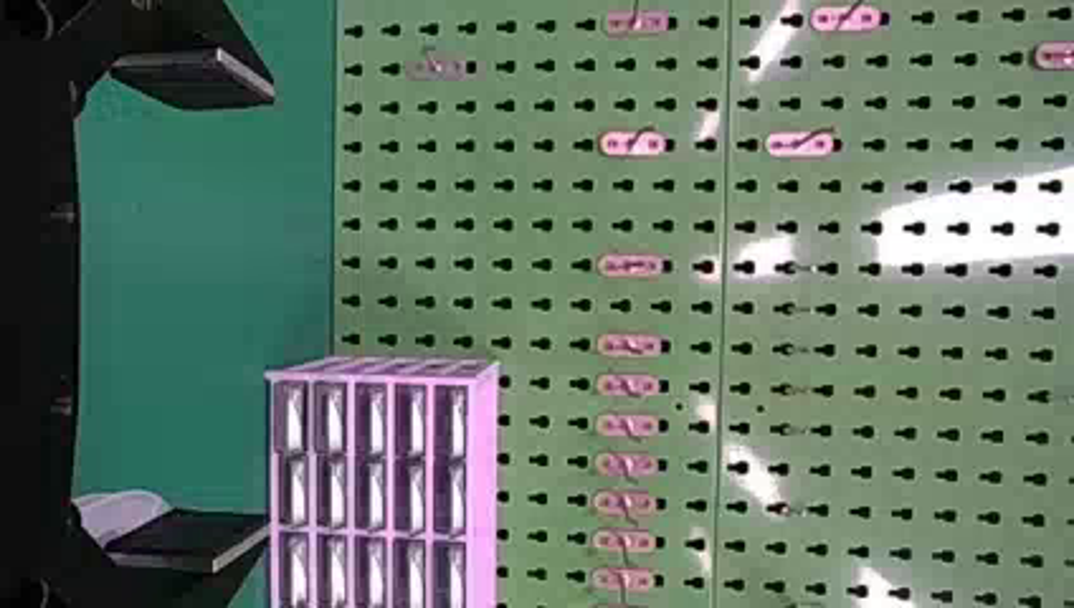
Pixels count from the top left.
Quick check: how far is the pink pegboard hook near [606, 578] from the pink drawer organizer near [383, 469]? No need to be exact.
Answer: 34 cm
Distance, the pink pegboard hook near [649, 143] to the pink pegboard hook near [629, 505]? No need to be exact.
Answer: 46 cm
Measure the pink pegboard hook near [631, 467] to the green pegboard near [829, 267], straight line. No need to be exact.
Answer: 36 cm
